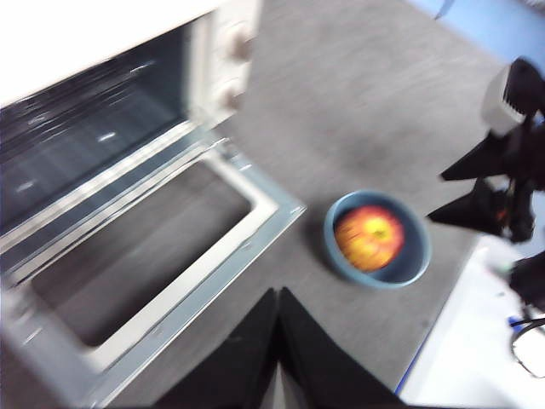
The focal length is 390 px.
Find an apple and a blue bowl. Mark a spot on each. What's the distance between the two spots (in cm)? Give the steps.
Apple: at (370, 236), depth ≈ 42.6 cm
Blue bowl: at (405, 268), depth ≈ 44.6 cm
Gap in the image plane ≈ 6.0 cm
Depth gap = 44.6 - 42.6 = 2.0 cm
Distance = √(gap in the image plane² + depth gap²) = √(6.0² + 2.0²) = 6.3 cm
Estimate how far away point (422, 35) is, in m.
0.779
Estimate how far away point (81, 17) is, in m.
0.284
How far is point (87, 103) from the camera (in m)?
0.461
